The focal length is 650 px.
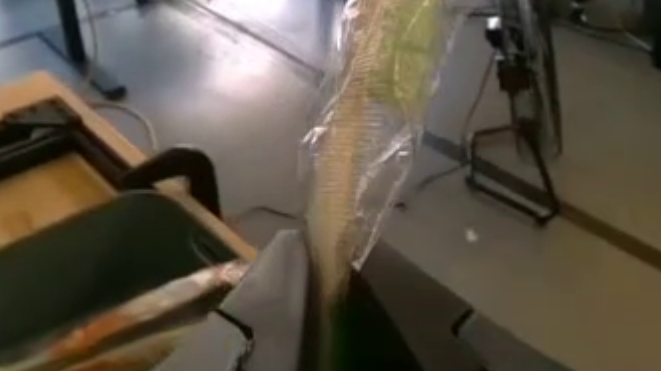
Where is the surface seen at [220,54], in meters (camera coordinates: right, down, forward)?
(-0.453, -0.536, 2.593)

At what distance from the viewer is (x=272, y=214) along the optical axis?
180.6cm

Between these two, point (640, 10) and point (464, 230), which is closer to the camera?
point (464, 230)

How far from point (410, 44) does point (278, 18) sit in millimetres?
2871

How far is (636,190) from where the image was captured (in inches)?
77.23

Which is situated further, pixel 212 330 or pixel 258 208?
pixel 258 208

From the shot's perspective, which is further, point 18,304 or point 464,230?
point 464,230

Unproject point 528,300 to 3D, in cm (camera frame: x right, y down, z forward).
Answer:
(46.3, 26.9, 160.9)

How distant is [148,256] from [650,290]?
151.9 centimetres

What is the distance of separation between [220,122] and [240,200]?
0.43 meters

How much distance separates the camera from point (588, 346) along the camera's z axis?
1511 mm

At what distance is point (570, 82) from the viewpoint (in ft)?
8.08

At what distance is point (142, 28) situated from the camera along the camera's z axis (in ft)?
9.11

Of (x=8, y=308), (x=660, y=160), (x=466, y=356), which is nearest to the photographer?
(x=466, y=356)

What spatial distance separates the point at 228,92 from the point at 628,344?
4.880 feet

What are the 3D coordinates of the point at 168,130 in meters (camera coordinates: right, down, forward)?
(-0.548, -0.186, 2.138)

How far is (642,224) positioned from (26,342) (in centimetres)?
178.3

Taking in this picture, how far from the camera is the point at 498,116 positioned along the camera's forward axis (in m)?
2.24

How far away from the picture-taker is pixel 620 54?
2.65 meters

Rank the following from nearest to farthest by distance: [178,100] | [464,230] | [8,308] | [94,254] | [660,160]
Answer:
[8,308], [94,254], [464,230], [660,160], [178,100]

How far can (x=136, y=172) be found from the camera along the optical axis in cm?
51.6

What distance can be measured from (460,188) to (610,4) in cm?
149.2

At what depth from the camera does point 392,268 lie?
9.0cm
